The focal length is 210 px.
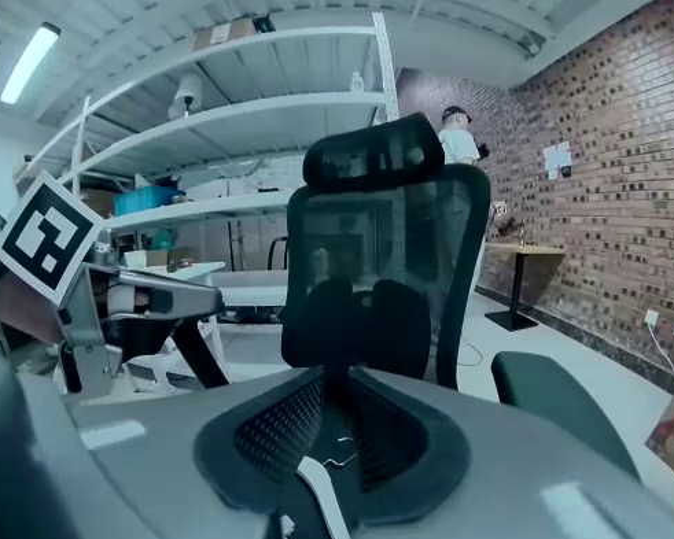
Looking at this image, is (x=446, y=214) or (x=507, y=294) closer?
(x=446, y=214)

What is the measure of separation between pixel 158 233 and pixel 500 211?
2796mm

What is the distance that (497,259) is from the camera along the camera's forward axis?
1848 millimetres

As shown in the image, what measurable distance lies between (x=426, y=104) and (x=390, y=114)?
334.8 centimetres

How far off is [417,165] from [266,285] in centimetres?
76.3

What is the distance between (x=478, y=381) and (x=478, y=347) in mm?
355

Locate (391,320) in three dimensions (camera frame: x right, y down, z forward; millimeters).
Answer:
(109, 101, 394)

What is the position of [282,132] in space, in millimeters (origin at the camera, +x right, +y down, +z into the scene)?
(-270, -668, 875)

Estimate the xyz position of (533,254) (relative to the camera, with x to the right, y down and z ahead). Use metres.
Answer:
(1.711, -0.130, 1.376)

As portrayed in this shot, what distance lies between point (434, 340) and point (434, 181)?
306mm

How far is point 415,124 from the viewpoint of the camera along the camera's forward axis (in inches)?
13.89

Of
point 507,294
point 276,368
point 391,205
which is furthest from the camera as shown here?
point 507,294

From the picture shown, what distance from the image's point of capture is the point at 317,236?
47.4cm

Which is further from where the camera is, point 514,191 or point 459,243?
point 514,191

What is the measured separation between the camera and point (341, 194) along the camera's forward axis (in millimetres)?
458

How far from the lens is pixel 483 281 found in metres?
2.078

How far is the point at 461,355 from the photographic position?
43.07 inches

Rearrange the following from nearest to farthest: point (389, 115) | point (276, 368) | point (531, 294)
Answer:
point (389, 115) → point (276, 368) → point (531, 294)

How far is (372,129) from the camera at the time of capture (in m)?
0.402

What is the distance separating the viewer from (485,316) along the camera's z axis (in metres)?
1.563

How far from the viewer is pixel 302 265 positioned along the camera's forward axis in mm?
478

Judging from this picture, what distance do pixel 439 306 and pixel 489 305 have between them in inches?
78.48

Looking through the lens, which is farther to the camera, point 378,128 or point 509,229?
point 509,229
